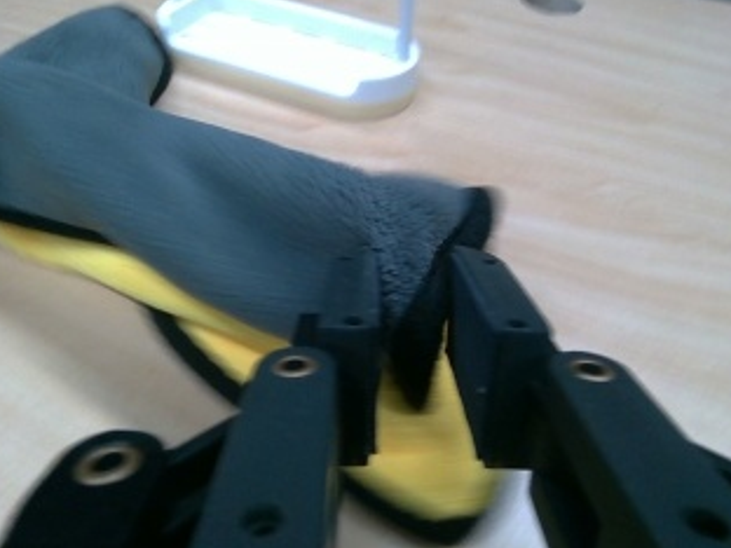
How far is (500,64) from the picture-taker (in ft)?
1.100

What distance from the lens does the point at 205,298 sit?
6.50 inches

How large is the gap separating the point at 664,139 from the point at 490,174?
0.112m

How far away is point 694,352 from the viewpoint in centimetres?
19.2

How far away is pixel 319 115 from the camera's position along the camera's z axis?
0.941 ft

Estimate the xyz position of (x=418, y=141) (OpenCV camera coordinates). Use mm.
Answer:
(28, -71, 274)

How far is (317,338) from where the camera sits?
0.076 m

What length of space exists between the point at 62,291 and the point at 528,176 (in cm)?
21.8

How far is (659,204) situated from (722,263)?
0.041 meters

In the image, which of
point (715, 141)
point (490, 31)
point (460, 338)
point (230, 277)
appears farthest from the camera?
point (490, 31)

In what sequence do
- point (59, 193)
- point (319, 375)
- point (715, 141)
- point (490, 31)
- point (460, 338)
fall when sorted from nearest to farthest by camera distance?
point (319, 375), point (460, 338), point (59, 193), point (715, 141), point (490, 31)

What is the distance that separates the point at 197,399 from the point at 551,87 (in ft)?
0.910

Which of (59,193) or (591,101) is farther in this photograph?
(591,101)

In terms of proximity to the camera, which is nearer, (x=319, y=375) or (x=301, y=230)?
(x=319, y=375)

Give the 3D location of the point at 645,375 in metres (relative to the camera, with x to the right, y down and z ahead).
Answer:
(0.103, 0.037, 0.184)

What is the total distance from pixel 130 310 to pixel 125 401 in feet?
0.127

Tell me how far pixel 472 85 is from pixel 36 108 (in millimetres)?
235

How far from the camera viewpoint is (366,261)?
0.327 feet

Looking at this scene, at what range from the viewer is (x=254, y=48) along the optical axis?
31.2 centimetres

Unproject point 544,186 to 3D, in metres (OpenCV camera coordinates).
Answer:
(0.090, -0.044, 0.253)

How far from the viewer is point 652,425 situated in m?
0.057

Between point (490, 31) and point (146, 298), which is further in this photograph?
point (490, 31)

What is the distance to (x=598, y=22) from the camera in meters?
0.386
